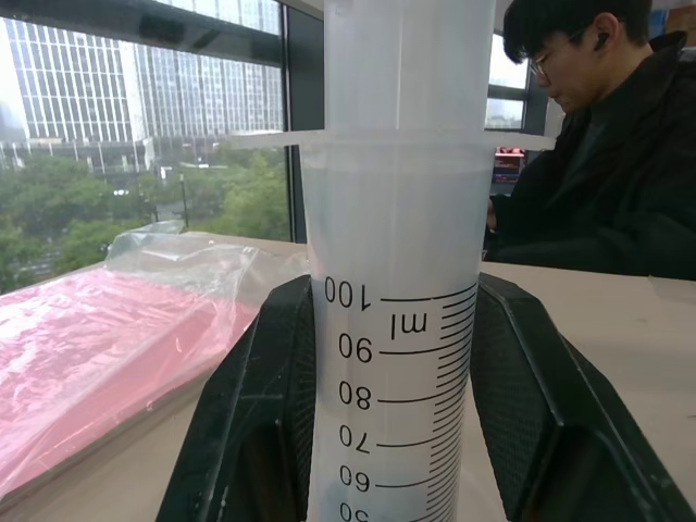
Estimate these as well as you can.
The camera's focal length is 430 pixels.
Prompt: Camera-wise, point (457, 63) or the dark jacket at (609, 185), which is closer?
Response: point (457, 63)

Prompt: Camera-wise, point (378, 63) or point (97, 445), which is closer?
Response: point (378, 63)

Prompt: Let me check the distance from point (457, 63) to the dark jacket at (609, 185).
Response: about 87.9 cm

